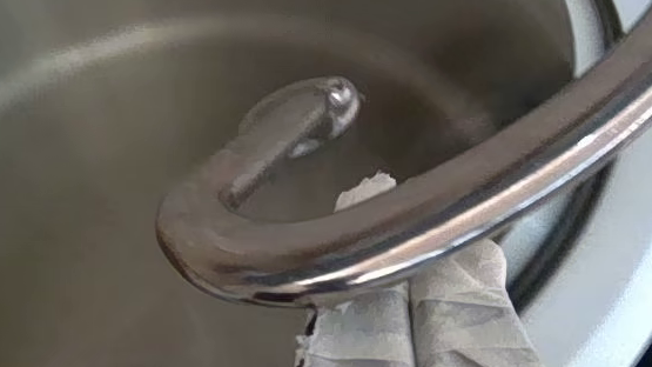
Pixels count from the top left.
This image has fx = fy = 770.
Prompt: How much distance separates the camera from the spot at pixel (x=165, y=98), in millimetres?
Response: 375

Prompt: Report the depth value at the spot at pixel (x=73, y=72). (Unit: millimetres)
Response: 373

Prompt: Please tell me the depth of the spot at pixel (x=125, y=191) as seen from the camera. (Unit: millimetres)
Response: 364

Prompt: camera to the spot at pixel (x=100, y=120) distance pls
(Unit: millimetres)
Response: 373

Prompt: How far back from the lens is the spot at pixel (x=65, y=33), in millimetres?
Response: 371

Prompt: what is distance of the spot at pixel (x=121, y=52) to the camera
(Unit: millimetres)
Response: 377

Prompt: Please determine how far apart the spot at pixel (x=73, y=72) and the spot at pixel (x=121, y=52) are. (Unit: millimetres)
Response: 25

